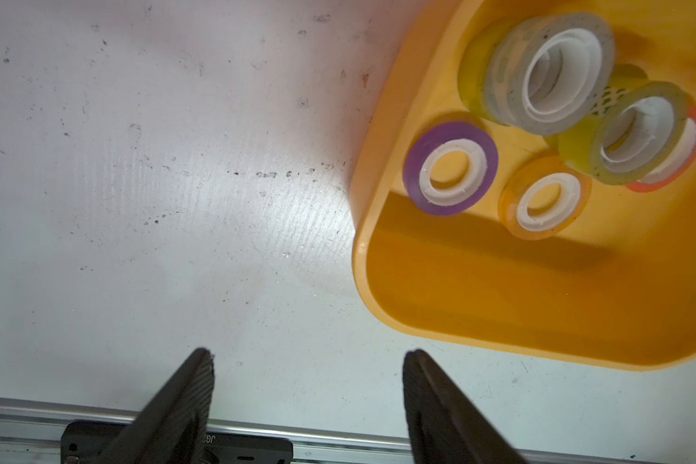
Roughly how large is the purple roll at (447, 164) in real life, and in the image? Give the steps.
Physical size ≈ 5.2 cm
Edge pixels: (423, 135), (478, 200)
Size in the image = √((478 - 423)² + (200 - 135)²) = 85 px
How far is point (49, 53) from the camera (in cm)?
14.6
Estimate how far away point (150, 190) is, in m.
0.179
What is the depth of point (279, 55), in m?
0.155
